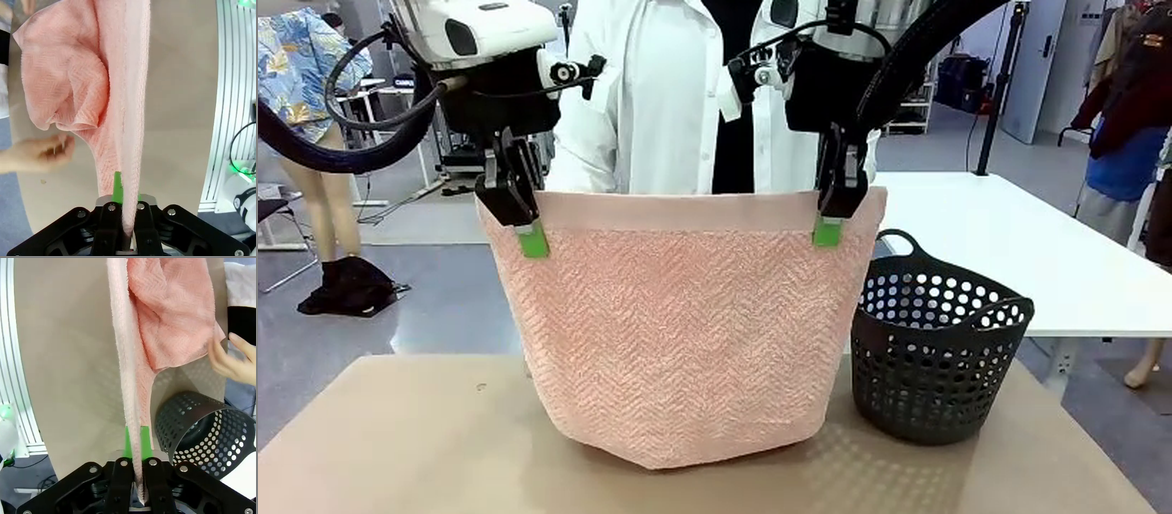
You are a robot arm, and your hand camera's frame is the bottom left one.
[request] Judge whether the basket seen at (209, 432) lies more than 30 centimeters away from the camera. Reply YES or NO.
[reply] YES.
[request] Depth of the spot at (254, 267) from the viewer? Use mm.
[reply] 360 millimeters.
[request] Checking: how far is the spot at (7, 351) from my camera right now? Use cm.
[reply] 56.3 centimeters.
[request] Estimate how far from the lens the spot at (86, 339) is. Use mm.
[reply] 470 millimeters.
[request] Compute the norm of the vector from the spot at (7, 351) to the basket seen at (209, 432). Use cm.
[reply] 73.1 centimeters.
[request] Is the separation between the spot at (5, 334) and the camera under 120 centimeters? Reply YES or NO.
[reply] YES.
